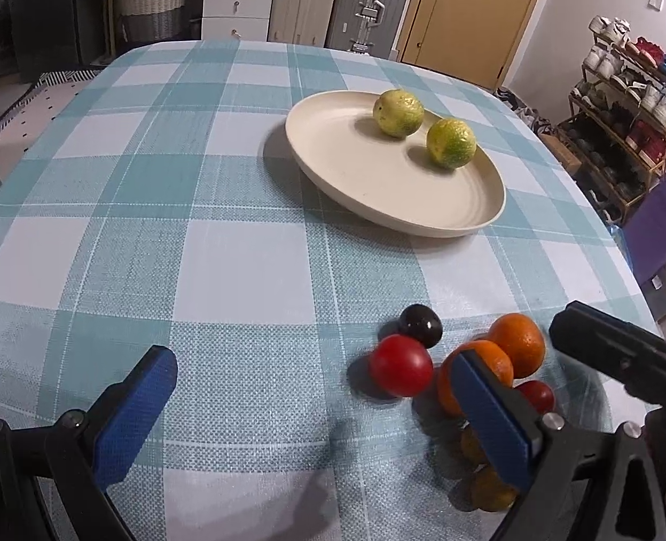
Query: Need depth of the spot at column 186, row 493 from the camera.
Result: About 11.0 cm
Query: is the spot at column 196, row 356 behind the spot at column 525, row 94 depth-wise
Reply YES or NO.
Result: NO
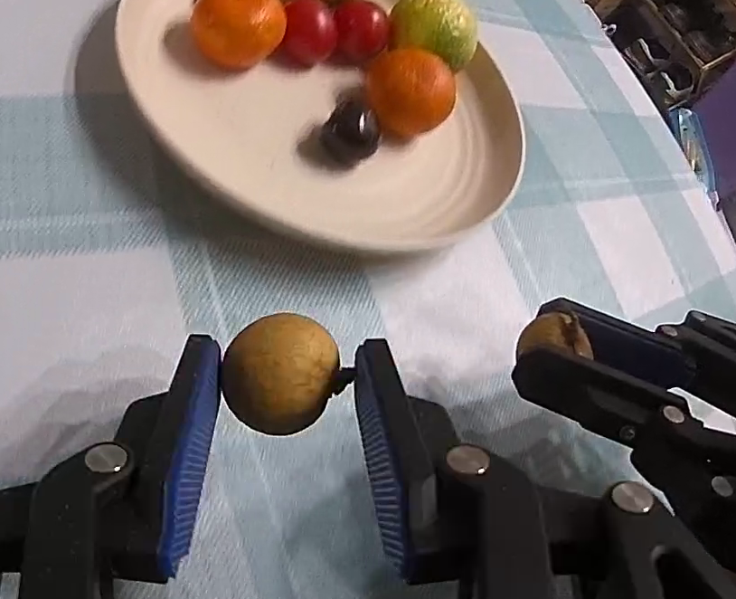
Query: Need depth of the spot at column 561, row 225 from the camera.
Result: About 29.6 cm
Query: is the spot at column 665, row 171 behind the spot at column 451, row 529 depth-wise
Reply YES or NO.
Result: YES
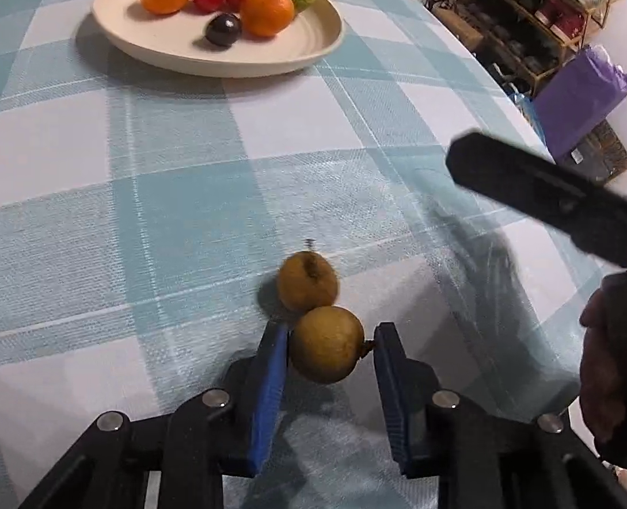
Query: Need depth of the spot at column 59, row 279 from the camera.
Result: About 12.4 cm
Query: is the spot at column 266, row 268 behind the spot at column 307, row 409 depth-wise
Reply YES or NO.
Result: YES
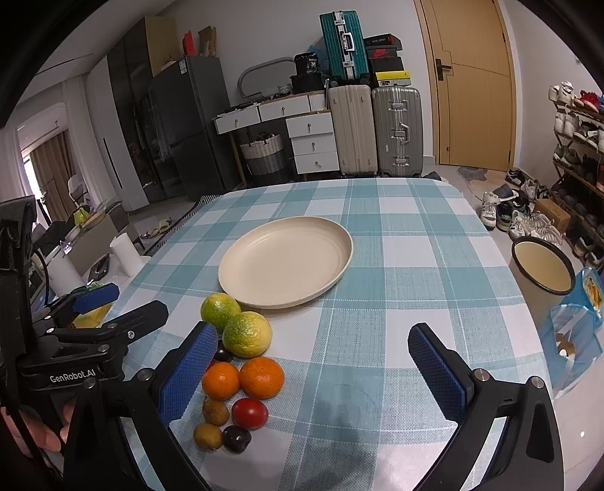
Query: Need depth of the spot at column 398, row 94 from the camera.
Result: About 145.2 cm
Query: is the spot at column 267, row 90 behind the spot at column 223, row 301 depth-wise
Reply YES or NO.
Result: YES
